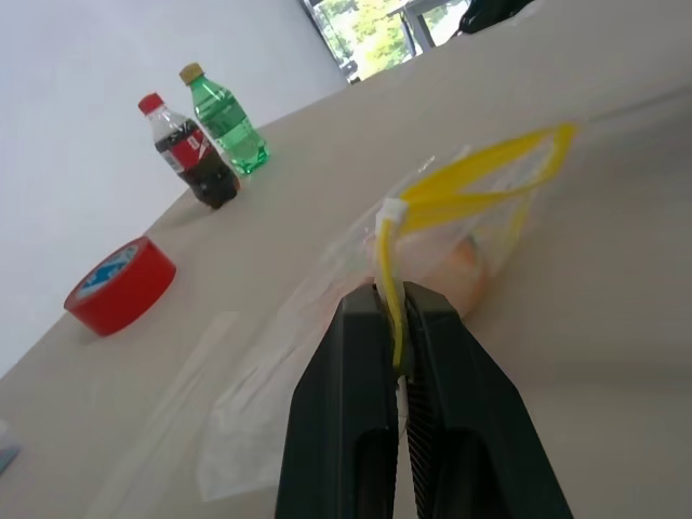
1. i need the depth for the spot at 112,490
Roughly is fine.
The depth of the spot at 112,490 is 25 centimeters.
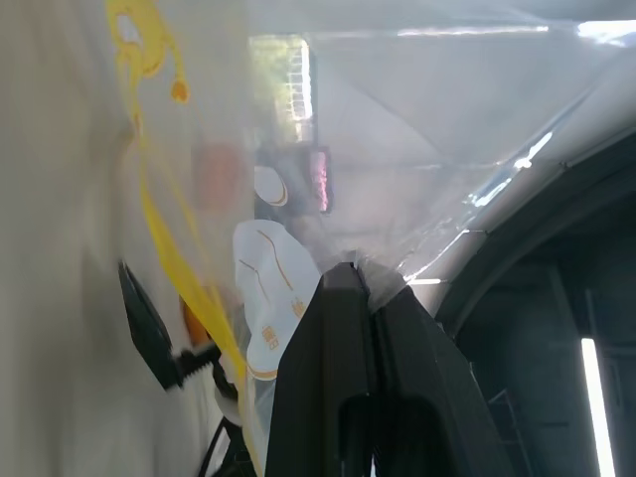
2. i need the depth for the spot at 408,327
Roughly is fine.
The depth of the spot at 408,327 is 7 centimeters.
